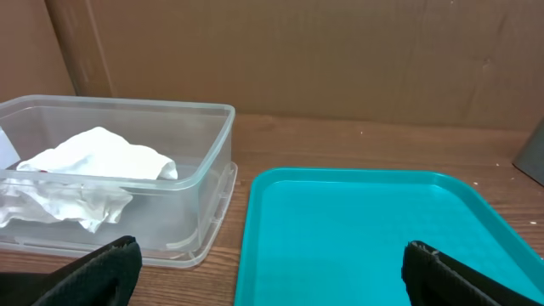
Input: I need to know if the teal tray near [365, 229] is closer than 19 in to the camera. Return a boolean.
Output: true
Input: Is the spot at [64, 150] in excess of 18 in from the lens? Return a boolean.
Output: false
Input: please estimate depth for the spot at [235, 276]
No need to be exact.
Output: 11 in
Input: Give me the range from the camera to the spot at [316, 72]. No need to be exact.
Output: 22 in
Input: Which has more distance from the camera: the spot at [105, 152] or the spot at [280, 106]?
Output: the spot at [280, 106]
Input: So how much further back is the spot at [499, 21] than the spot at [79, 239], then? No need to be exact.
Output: 8 in
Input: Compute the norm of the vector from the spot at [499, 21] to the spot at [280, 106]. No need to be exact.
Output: 17 in
